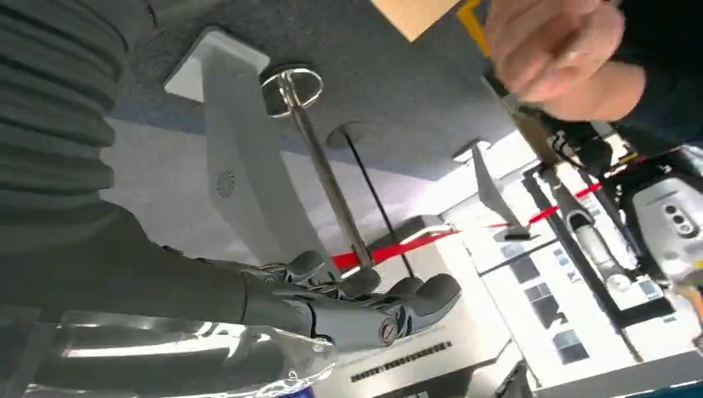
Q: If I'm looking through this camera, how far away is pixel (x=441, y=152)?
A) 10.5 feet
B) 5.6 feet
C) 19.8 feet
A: A)
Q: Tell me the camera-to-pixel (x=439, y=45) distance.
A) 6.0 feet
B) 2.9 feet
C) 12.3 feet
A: A)
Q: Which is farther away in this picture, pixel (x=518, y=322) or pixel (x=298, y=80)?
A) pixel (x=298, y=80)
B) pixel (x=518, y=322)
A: B)
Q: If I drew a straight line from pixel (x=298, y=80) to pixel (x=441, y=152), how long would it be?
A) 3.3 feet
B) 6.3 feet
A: B)
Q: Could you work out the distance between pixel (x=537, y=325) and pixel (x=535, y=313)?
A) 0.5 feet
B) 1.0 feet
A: A)
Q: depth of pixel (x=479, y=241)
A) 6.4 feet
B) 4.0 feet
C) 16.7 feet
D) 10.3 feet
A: C)
